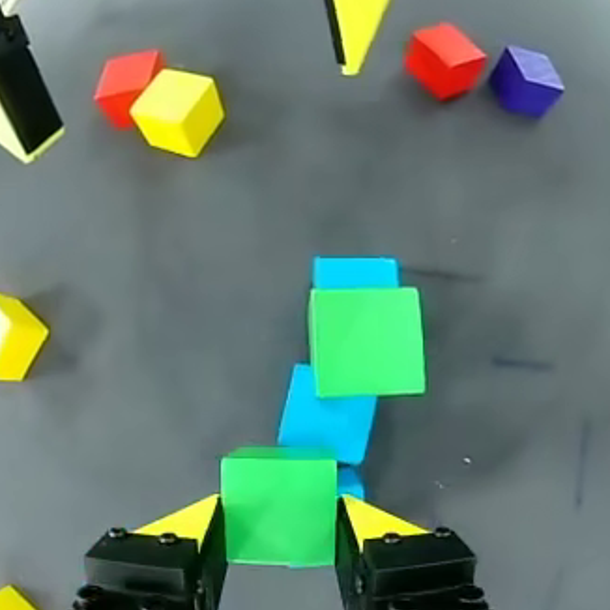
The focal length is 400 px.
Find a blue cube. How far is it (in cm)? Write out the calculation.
Location: (334, 425)
Opposite edges: (285, 402), (372, 427)
Span in the image = sqrt((372 - 285)**2 + (427 - 402)**2) = 91 px
Real span ~ 3.1 cm
Depth = focal length * real span / span in the image = 400 * 3.1 / 91 = 13.6 cm
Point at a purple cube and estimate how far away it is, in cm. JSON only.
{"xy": [526, 81], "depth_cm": 14.4}
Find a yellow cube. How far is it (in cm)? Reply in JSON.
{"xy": [2, 334], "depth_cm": 13.6}
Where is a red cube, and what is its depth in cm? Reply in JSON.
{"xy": [442, 60], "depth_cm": 14.6}
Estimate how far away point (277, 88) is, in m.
0.18
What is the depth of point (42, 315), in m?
0.17
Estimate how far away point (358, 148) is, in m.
0.17
